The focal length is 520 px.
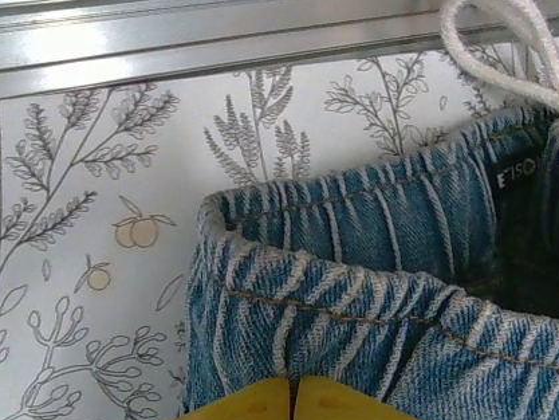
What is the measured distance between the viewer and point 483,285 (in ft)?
0.643

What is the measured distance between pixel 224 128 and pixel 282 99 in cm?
2.3

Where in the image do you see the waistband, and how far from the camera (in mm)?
(425,320), 111 mm

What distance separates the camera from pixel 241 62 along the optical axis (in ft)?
0.651

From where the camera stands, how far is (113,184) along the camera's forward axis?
167 millimetres

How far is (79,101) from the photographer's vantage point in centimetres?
16.3

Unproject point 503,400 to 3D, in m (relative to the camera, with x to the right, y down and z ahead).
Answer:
(0.047, 0.040, 0.108)

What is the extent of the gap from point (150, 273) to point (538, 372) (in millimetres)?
117

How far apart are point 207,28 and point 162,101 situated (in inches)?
2.56

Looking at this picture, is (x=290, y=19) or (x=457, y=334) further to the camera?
(x=290, y=19)

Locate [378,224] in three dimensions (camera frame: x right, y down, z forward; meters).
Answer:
(0.034, 0.005, 0.181)

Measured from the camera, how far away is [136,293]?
171mm

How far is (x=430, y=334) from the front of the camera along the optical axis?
11.0cm

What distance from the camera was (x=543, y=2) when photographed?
22.7 centimetres

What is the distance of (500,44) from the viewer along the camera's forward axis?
21.5 cm

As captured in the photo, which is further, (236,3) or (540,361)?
(236,3)

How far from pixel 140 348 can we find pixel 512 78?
169 mm

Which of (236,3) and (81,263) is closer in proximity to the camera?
(81,263)
